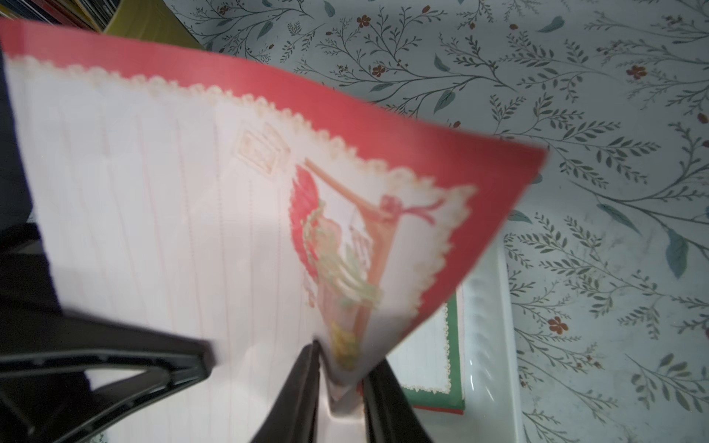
quick q: the green-bordered sheet at 430,356 farther from cam than point 151,403? Write 1 for yes and 0 for no.
1
From the camera, how far is point 398,98? Report lengths in inches.
11.9 in.
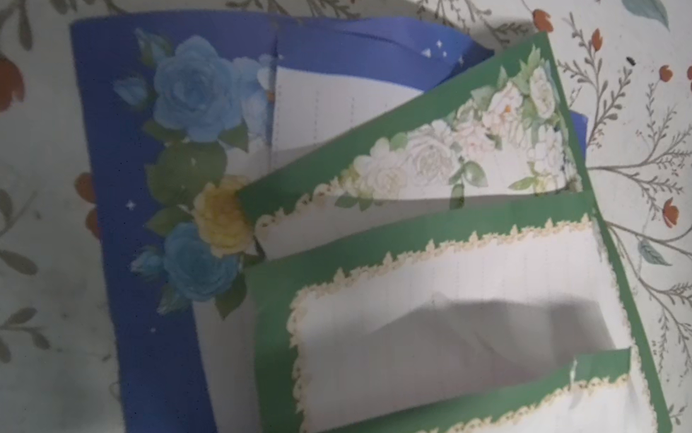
From the camera, how far is the blue-bordered sheet at 154,260? Report lengths in inches.
4.7 in.
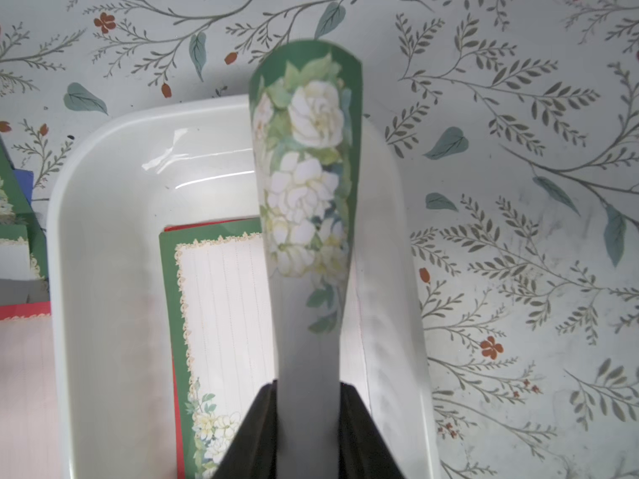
From the camera, how far is the storage box at 103,211? Report lengths in inches.
6.0 in.
